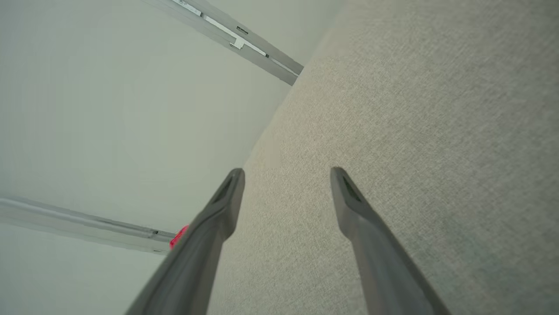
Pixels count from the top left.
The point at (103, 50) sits 623 mm from the camera.
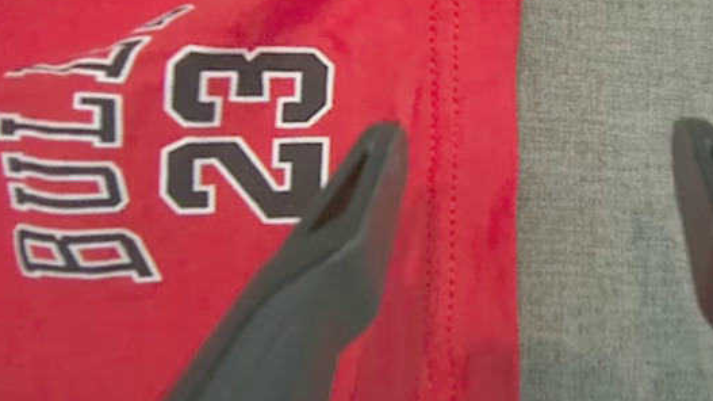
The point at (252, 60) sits 140 mm from the camera.
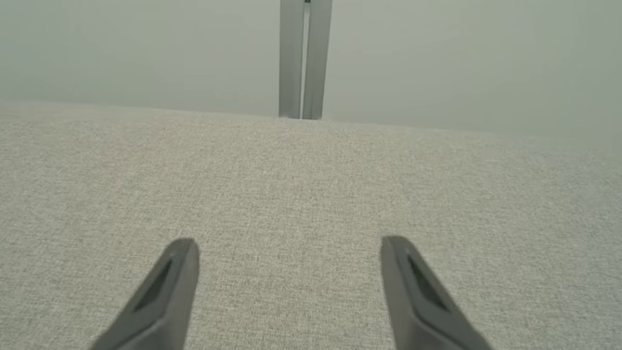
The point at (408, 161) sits 401 mm from the camera.
